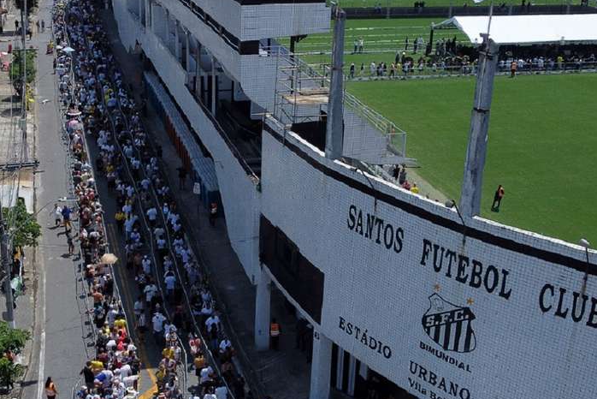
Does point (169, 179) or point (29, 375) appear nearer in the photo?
point (29, 375)

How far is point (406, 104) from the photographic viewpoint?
134 feet

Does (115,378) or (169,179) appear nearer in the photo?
(115,378)

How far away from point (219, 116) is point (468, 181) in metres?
17.8

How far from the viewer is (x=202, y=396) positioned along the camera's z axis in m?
21.1

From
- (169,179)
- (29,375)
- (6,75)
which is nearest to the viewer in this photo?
(29,375)

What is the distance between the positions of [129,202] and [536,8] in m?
50.1

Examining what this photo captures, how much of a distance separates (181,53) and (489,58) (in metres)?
25.9

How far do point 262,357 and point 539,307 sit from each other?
10.7m

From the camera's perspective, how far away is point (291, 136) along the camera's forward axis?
65.0 feet

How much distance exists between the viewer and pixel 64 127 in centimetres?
4477

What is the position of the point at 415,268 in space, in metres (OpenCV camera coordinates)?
(2.34, 1.38, 15.99)

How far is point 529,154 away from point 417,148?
4.56m

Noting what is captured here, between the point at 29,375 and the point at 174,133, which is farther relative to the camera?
the point at 174,133

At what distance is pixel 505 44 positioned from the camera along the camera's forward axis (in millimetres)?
50606

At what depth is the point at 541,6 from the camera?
71408 mm

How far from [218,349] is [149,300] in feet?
12.0

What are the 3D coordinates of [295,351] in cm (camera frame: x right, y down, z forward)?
(-9, 445, 2329)

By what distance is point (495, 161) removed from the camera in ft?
104

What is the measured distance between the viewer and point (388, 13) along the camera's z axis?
65467 millimetres

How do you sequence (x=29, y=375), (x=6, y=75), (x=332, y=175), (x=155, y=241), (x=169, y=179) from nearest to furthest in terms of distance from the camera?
(x=332, y=175), (x=29, y=375), (x=155, y=241), (x=169, y=179), (x=6, y=75)

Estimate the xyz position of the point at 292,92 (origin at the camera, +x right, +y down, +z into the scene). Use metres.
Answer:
(-0.15, -2.94, 21.95)

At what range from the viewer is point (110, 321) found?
23.7 metres
